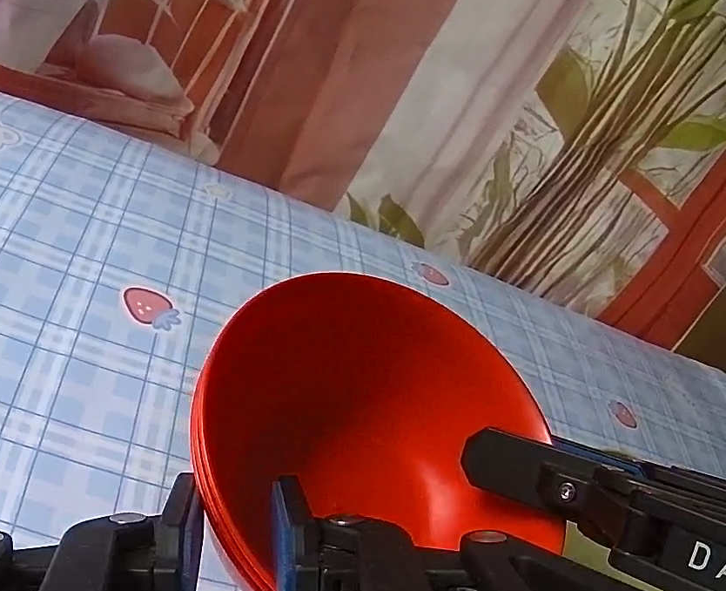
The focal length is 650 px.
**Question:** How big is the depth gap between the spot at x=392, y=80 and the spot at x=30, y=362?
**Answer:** 248 mm

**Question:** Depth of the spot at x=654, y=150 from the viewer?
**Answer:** 516 mm

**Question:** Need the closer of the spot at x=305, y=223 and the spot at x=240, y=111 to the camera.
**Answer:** the spot at x=305, y=223

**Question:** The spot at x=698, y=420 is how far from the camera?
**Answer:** 520 mm

